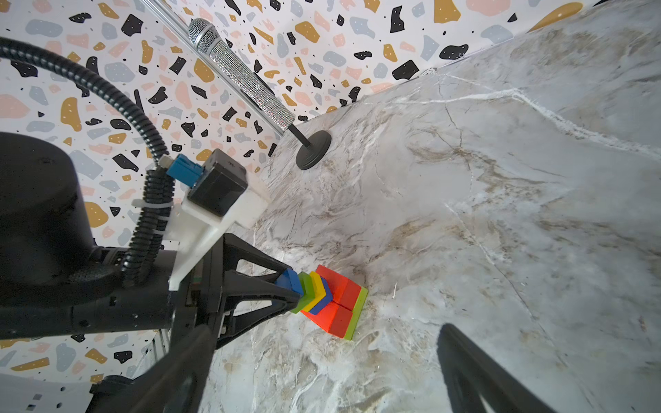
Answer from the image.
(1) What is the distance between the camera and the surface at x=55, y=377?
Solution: 57.4 cm or so.
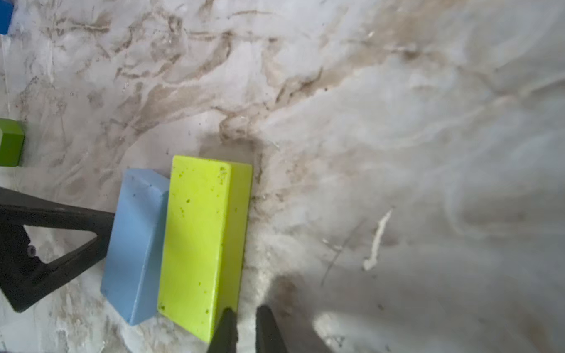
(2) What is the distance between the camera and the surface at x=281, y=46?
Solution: 10.2 cm or so.
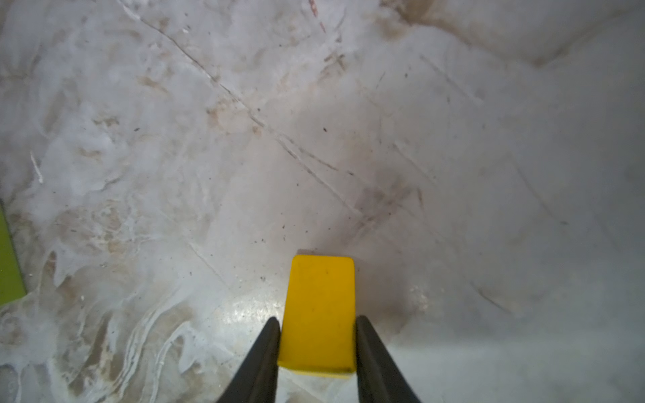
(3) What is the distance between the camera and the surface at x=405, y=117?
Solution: 9.5 cm or so.
